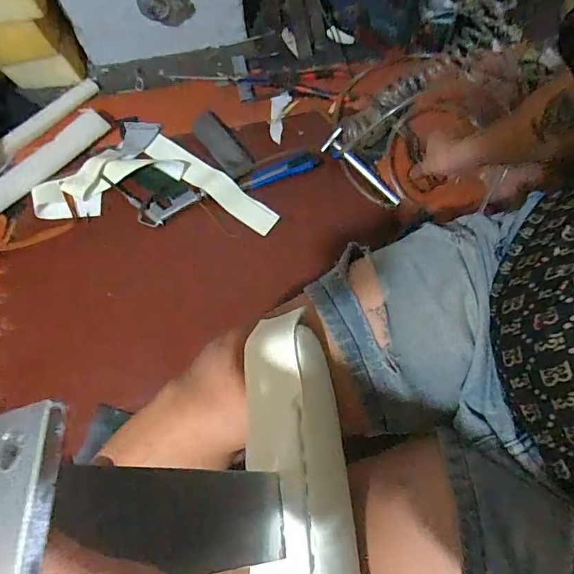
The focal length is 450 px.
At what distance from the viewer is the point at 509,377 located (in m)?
0.396

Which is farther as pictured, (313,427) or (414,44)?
(414,44)

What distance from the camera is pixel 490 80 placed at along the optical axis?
976mm

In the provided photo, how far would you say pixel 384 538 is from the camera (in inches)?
15.86

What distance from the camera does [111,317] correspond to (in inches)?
29.55

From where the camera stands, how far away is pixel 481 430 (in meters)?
0.416

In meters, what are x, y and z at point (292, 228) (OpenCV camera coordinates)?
(0.010, -0.105, 0.803)

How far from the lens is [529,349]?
368 millimetres

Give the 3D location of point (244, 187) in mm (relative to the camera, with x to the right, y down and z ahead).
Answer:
(-77, -180, 803)

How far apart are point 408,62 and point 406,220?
0.367 meters

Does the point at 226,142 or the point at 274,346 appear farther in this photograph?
the point at 226,142

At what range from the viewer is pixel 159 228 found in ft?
2.601

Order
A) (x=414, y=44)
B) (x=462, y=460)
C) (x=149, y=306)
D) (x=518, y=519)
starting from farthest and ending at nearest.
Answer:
(x=414, y=44) > (x=149, y=306) > (x=462, y=460) > (x=518, y=519)

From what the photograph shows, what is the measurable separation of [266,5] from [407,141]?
45.0 centimetres

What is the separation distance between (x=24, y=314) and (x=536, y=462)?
75.3 cm

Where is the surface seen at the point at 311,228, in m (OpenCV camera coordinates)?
(0.045, -0.107, 0.806)

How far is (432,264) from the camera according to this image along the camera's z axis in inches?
18.09

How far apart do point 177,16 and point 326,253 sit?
1.767ft

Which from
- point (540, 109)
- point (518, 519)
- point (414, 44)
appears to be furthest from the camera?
point (414, 44)

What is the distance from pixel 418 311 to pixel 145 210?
0.540 meters

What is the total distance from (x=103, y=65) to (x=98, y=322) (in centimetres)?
53.5

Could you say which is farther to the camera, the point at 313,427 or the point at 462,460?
the point at 462,460

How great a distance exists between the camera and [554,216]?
16.95 inches
